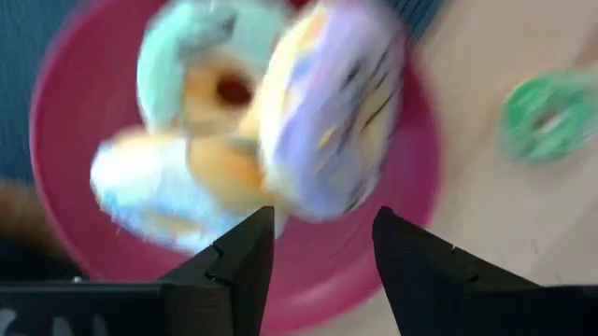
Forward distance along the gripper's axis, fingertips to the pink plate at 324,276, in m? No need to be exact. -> I'd say 0.06 meters.
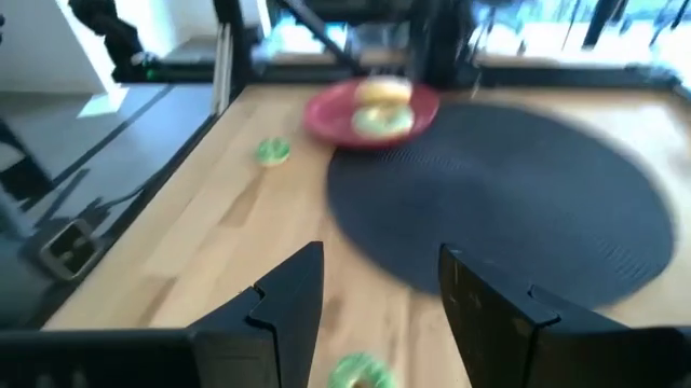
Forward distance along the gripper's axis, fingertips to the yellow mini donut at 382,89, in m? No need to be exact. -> I'd say 0.42 meters.
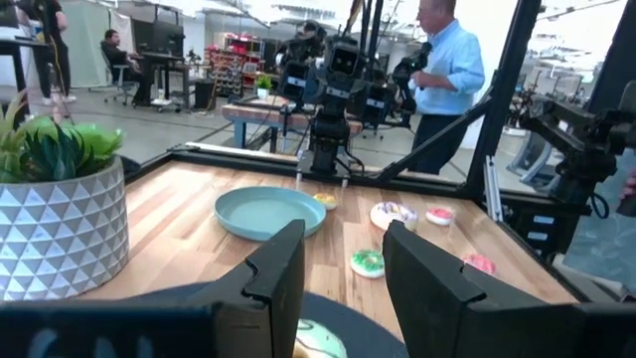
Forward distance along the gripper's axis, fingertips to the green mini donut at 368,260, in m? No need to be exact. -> I'd say 0.29 meters.
